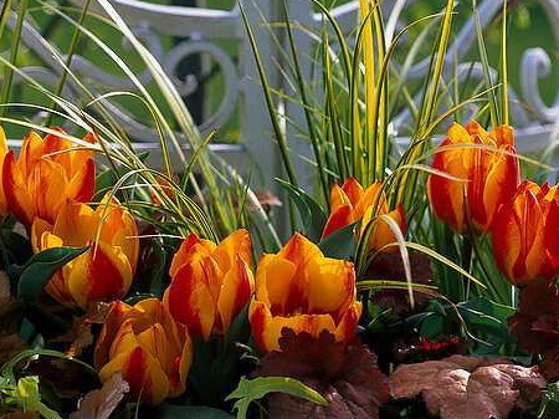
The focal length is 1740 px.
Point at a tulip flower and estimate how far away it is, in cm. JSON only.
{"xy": [303, 295], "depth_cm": 104.8}
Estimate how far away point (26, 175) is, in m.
1.11
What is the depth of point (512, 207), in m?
1.09
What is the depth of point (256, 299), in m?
1.05
